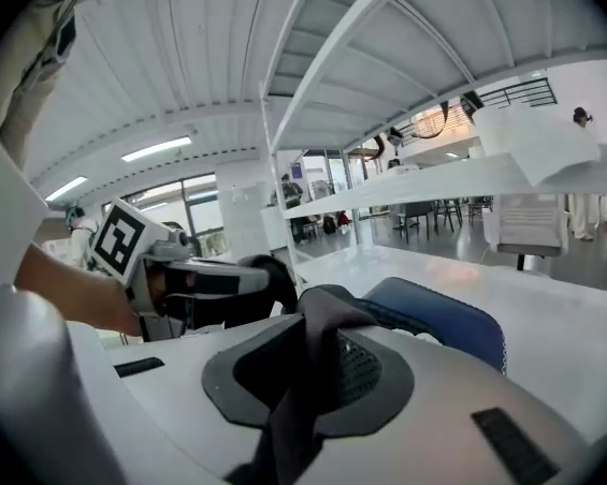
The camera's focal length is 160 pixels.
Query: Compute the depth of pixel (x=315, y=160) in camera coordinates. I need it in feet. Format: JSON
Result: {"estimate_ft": 16.0}
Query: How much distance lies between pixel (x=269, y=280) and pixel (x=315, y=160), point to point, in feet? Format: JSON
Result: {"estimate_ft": 17.8}
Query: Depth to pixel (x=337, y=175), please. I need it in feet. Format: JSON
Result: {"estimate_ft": 17.0}
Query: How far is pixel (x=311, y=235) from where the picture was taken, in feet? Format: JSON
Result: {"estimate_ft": 13.8}
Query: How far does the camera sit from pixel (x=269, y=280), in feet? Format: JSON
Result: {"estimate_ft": 0.6}
